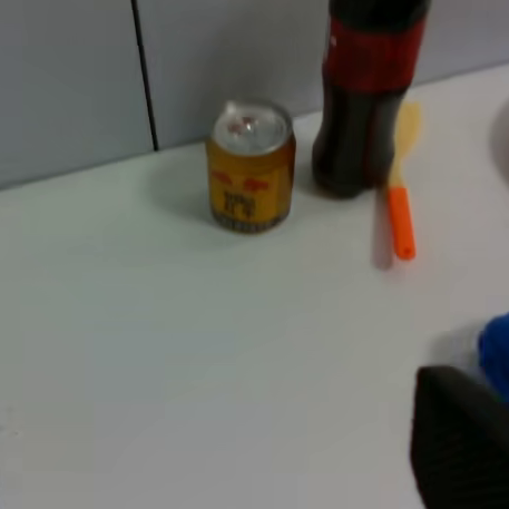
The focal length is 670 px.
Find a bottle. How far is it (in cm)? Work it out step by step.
Position in the image: (379, 10)
Opposite edges: (323, 78), (407, 88)
Size in the image = √((407 − 323)² + (88 − 78)²) = 85 px
Actual size ≈ 5.1 cm
Distance from the camera = focal length × actual size / size in the image = 670 × 5.1 / 85 = 40.2 cm
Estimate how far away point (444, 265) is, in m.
0.445
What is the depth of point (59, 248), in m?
0.478
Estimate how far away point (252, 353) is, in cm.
41.3
